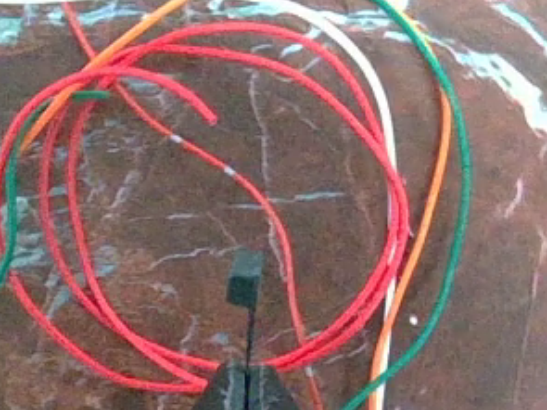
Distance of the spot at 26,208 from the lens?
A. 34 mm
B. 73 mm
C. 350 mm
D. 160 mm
D
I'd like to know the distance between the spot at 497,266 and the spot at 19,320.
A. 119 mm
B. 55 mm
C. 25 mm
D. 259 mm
A
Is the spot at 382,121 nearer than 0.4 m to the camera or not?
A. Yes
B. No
A
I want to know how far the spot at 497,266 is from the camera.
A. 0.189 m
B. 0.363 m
A
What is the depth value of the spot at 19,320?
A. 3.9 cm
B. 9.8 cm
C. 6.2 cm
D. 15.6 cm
D
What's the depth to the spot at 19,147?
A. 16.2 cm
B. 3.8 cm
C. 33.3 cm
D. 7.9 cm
A
